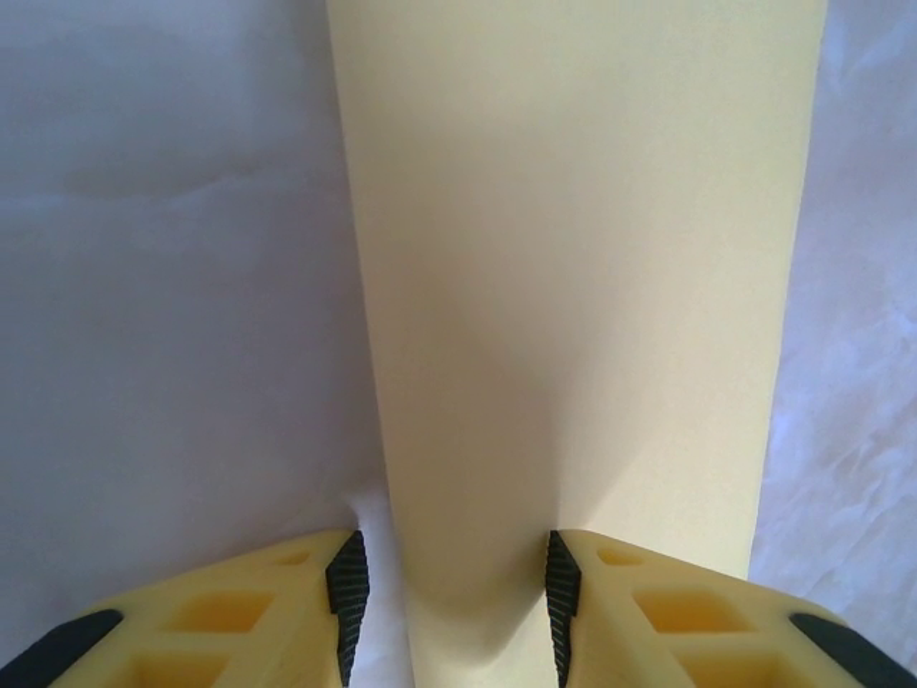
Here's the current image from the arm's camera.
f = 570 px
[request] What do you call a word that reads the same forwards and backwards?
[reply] A palindrome
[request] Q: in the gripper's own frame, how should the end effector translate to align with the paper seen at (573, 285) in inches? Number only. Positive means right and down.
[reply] 0.8, -1.6
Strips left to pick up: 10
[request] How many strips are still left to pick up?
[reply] There are 10 strips left to pick up.
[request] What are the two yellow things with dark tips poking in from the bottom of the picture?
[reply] Gripper fingers
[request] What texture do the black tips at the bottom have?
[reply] Fine ridges
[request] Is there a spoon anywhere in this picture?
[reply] No, there isn't.
